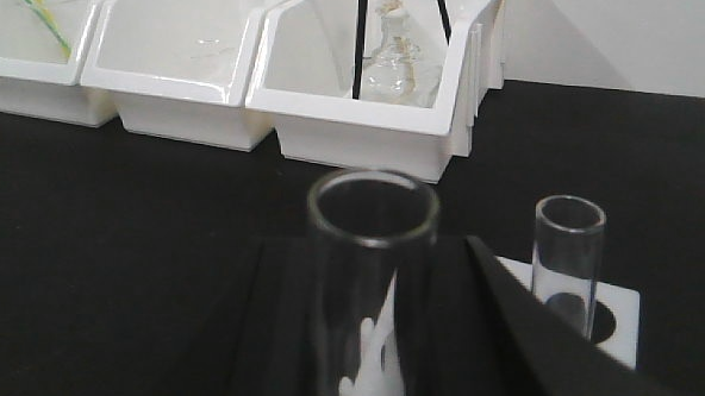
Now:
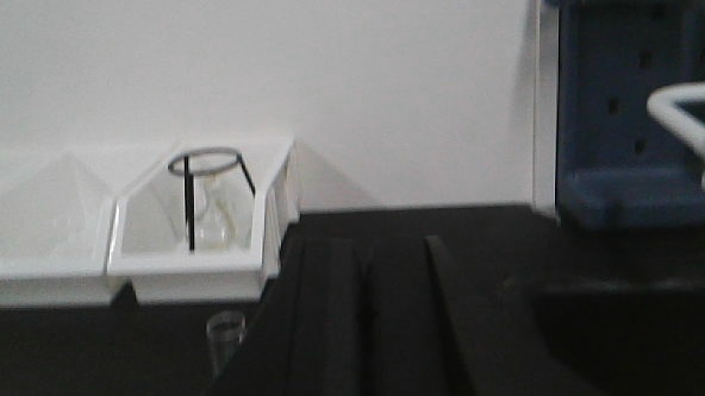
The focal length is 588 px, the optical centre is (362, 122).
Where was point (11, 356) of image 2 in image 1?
[126, 187]
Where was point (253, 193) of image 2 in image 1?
[447, 33]
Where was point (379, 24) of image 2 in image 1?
out of view
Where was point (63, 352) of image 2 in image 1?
[183, 196]
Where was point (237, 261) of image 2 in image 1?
[413, 123]
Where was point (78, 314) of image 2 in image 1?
[211, 153]
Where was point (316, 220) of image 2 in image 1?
[526, 90]
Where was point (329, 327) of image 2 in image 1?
on the gripper
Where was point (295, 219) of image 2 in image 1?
[498, 84]
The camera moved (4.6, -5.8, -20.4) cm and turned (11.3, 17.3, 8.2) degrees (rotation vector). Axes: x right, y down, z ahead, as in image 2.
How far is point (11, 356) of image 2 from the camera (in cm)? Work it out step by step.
Same point in image 1: (126, 187)
Lens distortion: small
With the camera's turn undone = (126, 187) rotated by (-11.3, -17.3, -8.2) degrees = (-113, 393)
Shift in x = -113 − 11 = -124 px
Pixels from centre = -113 − 362 = -475 px
Depth = (focal length × move right − pixels from centre × move ahead) ÷ shift = (588 × 4.6 − (-475) × (-20.4)) ÷ (-124) = (2704.8 − 9690) ÷ (-124) = -6985.2 ÷ (-124) = 56.3 cm
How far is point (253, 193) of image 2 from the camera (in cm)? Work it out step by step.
Same point in image 1: (447, 33)
Lens distortion: small
With the camera's turn undone = (447, 33) rotated by (-11.3, -17.3, -8.2) degrees = (263, 152)
Shift in y = 152 − 193 = -41 px
Pixels from centre = 152 − 122 = 30 px
Depth = (focal length × move down − pixels from centre × move ahead) ÷ shift = (588 × (-5.8) − 30 × (-20.4)) ÷ (-41) = (-3410.4 − (-612)) ÷ (-41) = -2798.4 ÷ (-41) = 68.3 cm
